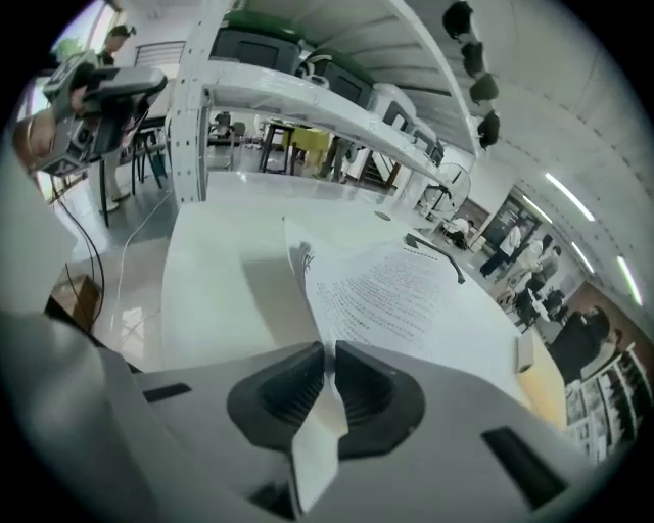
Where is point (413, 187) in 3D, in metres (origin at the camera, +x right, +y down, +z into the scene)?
(1.004, -0.913, 1.608)

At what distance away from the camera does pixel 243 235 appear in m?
0.213

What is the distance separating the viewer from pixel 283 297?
0.160 m

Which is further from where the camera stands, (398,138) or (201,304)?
(398,138)

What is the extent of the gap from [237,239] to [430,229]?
5.874 ft

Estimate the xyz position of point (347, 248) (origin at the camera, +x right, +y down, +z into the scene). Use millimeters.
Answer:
(32, -26, 268)

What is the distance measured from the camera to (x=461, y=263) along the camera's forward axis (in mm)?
2621

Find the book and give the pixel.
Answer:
[409,297]

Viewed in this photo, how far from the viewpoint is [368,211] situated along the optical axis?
45.9 cm

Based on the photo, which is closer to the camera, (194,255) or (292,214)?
(194,255)

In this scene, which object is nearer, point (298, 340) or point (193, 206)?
point (298, 340)

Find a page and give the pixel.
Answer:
(319, 438)

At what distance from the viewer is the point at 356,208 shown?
44.2 centimetres

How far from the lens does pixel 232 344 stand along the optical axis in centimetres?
11.0

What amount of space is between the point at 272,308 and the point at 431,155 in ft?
4.237

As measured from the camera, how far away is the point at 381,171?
12.449ft

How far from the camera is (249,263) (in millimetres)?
180

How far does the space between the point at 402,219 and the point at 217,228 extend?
3.840ft

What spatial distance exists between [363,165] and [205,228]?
382.7 centimetres
